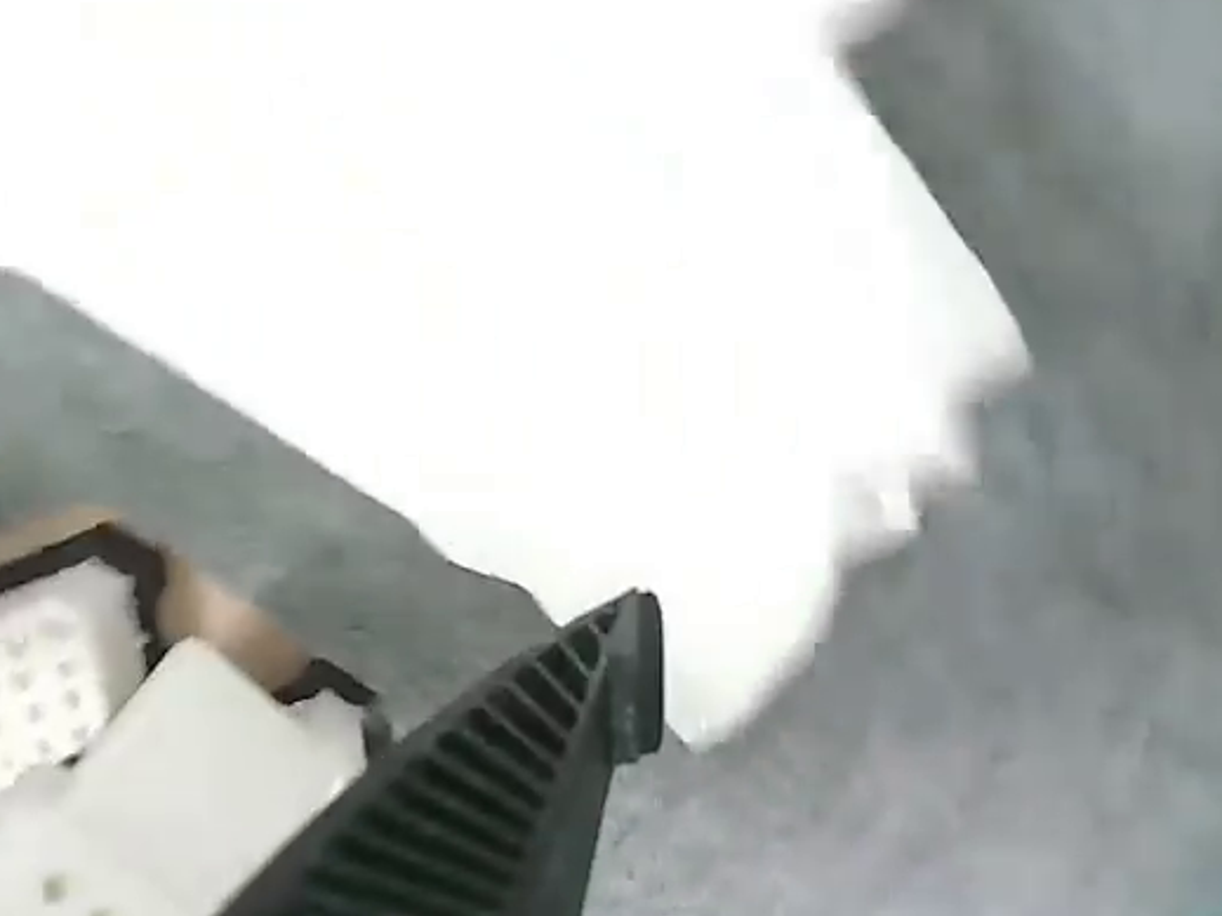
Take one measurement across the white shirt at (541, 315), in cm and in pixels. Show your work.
True size ≈ 17.1 cm
Edge pixels: (90, 315), (1008, 315)
Apparent size = 1008 - 90 = 918 px
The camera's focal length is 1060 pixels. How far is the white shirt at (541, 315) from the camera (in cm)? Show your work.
Depth = focal length * true size / apparent size = 1060 * 17.1 / 918 = 19.7 cm
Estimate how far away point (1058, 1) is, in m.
0.17
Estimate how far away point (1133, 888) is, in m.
0.25
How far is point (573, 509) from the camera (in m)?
0.21
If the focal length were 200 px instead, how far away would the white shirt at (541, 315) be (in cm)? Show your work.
Depth = focal length * true size / apparent size = 200 * 17.1 / 918 = 3.7 cm
